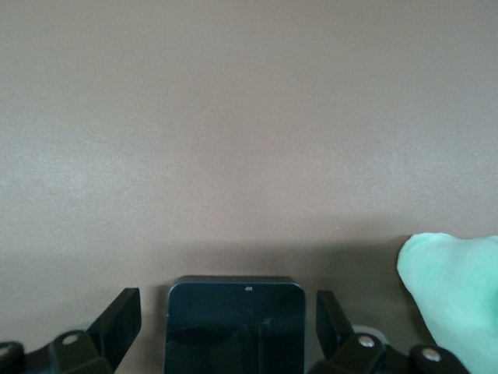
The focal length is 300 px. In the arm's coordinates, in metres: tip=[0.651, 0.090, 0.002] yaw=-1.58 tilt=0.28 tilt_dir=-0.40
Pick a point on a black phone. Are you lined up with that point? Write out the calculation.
Black phone: at (236, 311)
Spot straight below the gripper: (231, 297)
Error right in the picture ~ 0.002 m
Error up in the picture ~ -0.007 m
Picture right, in the arm's axes = (cos(yaw), sin(yaw)) = (cos(-1.58), sin(-1.58)) = (-0.009, -1.000)
Picture up, in the arm's axes = (-sin(yaw), cos(yaw)) = (1.000, -0.009)
Move = error right * picture right + error up * picture up = 0.002 * (-0.009, -1.000) + (-0.007) * (1.000, -0.009) = (-0.007, -0.002) m
New position = tip + move = (0.651, 0.090) + (-0.007, -0.002) = (0.644, 0.088) m
Distance to move = sqrt((-0.007)**2 + (-0.002)**2) = 0.007 m
Lined up (within 0.02 m)? 0.007 < 0.02, so yes
